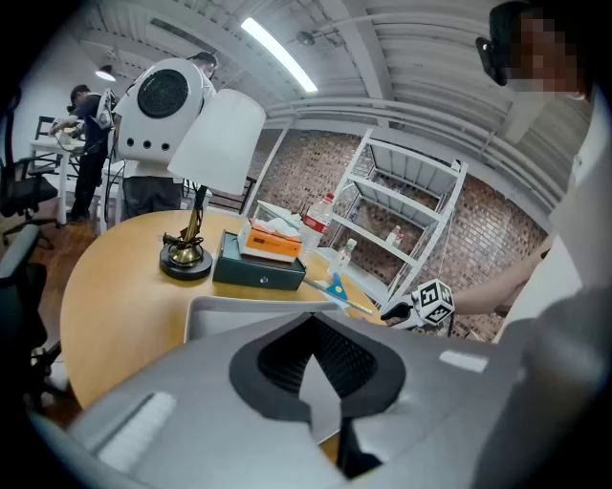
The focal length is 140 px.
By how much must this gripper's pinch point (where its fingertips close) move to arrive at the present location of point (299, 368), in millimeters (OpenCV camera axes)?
(-15, 38, -25)

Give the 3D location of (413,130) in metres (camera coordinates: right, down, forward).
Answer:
(1.433, -1.548, 1.405)

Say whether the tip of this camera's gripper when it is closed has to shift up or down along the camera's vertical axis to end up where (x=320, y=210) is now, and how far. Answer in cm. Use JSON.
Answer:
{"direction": "up", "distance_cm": 18.2}

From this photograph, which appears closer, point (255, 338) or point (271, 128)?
point (255, 338)

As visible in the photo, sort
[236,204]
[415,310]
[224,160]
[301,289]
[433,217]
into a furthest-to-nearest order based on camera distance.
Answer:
[236,204], [433,217], [301,289], [415,310], [224,160]

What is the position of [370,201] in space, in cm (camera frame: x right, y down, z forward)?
(78.3, -52.3, 171.2)

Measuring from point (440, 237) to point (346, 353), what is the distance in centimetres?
190.2

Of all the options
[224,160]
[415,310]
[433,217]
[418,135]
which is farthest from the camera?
[418,135]

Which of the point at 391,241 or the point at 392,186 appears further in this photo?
the point at 392,186

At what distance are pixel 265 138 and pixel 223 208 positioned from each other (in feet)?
6.552

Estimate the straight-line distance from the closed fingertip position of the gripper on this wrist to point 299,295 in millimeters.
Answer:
339

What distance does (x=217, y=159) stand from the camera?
0.196m

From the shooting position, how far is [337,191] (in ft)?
4.380

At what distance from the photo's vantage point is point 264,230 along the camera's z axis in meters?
0.349

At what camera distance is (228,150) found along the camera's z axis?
0.201 meters

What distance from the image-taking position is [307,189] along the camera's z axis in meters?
2.306

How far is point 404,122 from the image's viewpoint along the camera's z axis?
4.207ft

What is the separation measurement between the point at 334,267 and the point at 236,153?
0.612 metres

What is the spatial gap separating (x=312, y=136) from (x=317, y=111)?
0.461 meters

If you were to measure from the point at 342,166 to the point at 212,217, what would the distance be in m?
1.978

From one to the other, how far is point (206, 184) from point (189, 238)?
5.67 inches

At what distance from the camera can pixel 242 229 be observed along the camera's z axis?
1.228 feet

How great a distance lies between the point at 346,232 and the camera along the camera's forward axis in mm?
1892

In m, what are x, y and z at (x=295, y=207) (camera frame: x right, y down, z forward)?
(-0.236, -0.607, 2.416)

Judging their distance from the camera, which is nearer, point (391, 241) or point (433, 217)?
point (433, 217)

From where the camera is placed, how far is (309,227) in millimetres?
568

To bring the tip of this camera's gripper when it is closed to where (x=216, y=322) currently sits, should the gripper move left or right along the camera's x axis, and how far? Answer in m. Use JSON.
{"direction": "left", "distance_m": 0.167}
